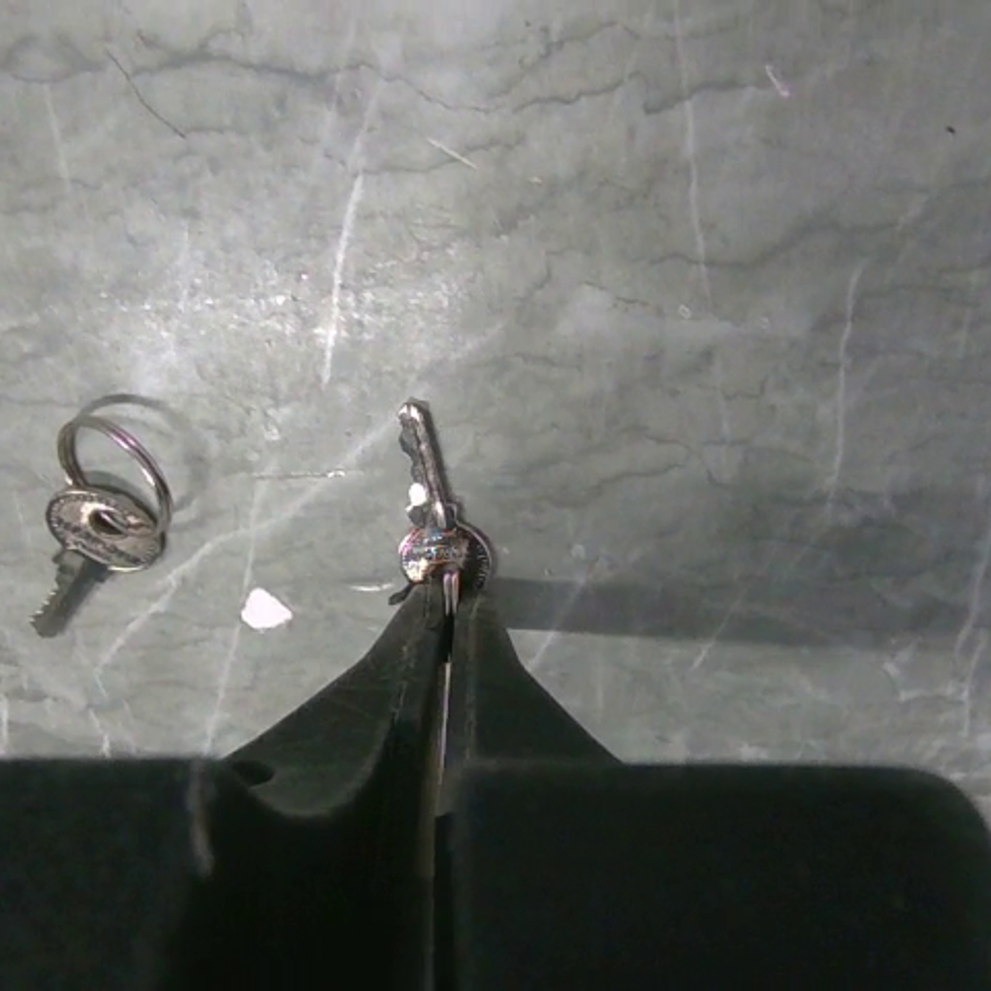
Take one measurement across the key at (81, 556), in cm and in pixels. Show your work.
True size ≈ 1.6 cm
Edge pixels: (47, 511), (101, 581)
Apparent size = √((101 − 47)² + (581 − 511)²) = 88 px
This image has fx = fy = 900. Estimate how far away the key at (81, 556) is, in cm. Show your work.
Distance = focal length × true size / apparent size = 900 × 1.6 / 88 = 16.4 cm
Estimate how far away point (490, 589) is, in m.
0.150
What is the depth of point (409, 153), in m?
0.114
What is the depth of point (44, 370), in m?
0.142
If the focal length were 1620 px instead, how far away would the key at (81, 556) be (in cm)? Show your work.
Distance = focal length × true size / apparent size = 1620 × 1.6 / 88 = 29.5 cm
